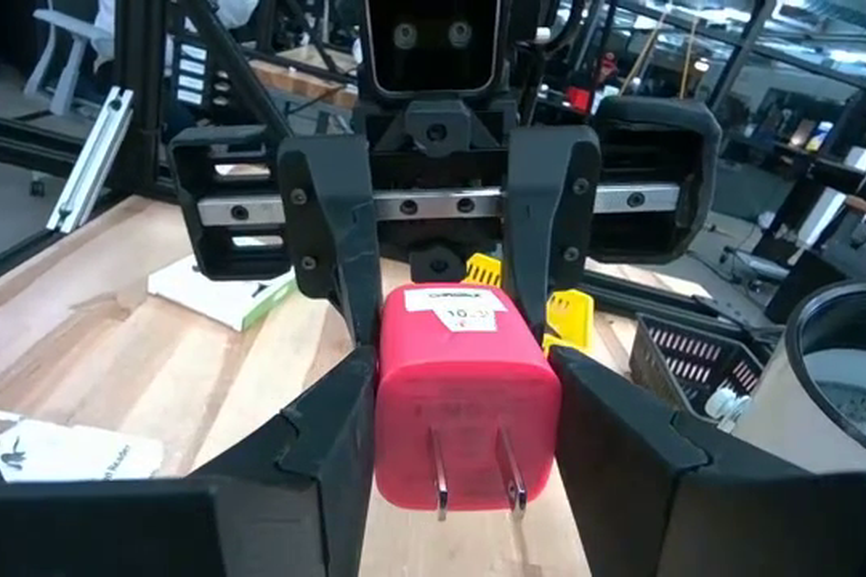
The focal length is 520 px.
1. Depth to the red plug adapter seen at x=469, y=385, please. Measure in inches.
approximately 3.5 inches
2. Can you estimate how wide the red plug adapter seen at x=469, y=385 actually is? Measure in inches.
approximately 1.3 inches
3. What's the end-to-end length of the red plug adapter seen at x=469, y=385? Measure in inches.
approximately 1.8 inches
